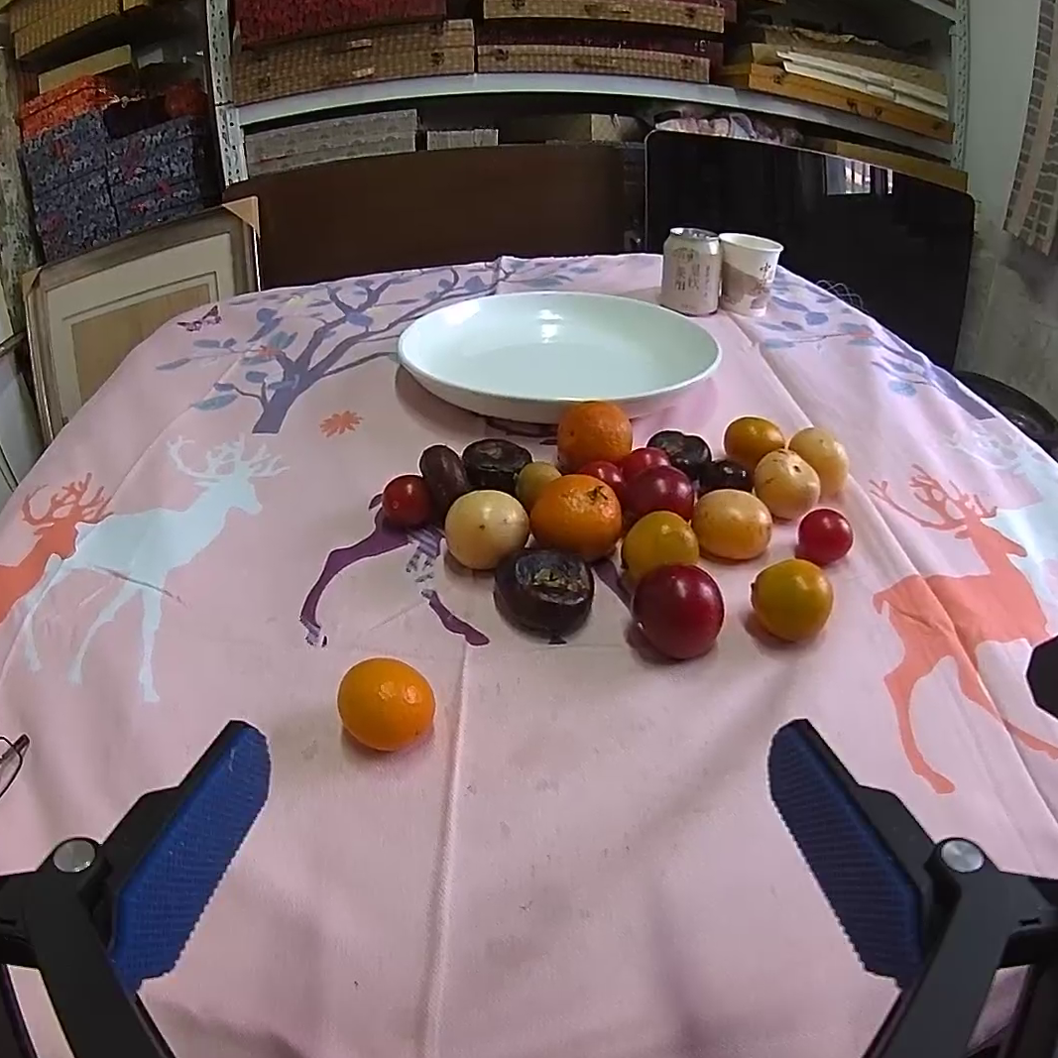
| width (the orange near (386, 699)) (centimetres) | 3.7 |
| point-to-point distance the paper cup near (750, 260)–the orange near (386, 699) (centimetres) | 58.7 |
